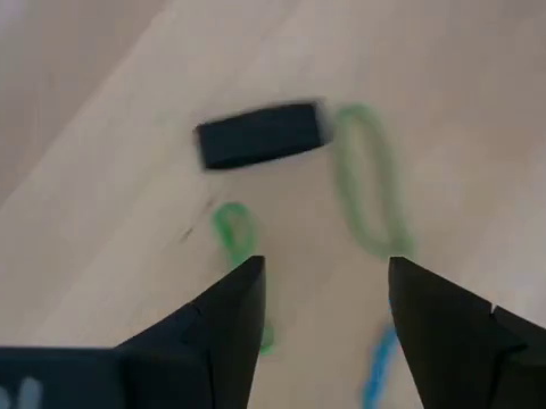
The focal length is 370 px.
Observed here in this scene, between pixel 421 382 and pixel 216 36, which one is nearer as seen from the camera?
pixel 421 382

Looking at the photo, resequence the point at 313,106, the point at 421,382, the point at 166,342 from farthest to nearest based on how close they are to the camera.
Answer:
the point at 313,106
the point at 421,382
the point at 166,342

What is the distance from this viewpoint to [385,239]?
0.180m

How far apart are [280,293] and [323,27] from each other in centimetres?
13.0

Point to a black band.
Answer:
[259, 135]

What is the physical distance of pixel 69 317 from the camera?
0.172 m

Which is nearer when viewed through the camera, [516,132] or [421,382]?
[421,382]

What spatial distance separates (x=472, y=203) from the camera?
182 millimetres

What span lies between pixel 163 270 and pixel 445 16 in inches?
7.32

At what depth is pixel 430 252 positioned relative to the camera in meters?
0.181

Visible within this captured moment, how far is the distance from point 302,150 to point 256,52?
0.052m

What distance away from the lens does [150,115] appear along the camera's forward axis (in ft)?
0.569

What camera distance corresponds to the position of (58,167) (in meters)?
0.171

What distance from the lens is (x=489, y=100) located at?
0.182 metres

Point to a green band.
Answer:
(370,181)

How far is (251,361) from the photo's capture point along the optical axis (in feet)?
0.286

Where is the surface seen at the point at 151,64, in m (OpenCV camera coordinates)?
(-0.056, -0.065, 0.173)

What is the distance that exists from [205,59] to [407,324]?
0.476 feet

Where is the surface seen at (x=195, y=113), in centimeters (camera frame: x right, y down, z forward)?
(-3.7, -4.3, 17.4)
